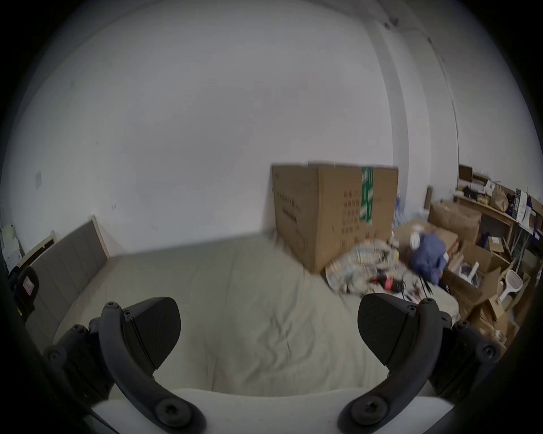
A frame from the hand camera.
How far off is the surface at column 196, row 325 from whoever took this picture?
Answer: The depth is 0.454 m.
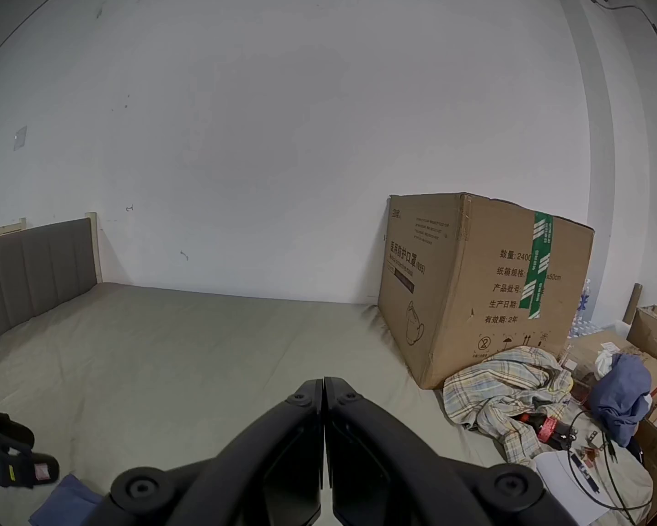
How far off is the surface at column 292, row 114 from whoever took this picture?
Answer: The depth is 0.986 m.
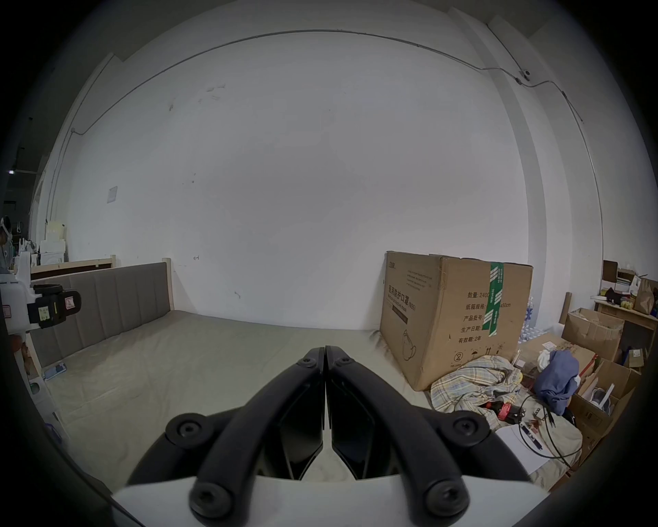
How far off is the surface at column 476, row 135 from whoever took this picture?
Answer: The depth is 1.046 m.
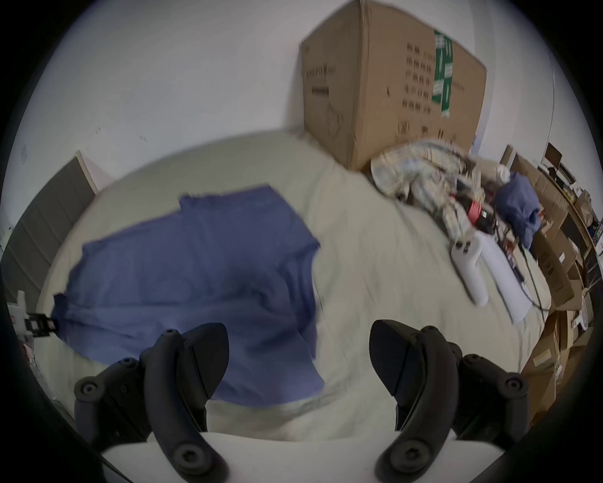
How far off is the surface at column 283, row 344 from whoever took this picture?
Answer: The depth is 0.177 m.
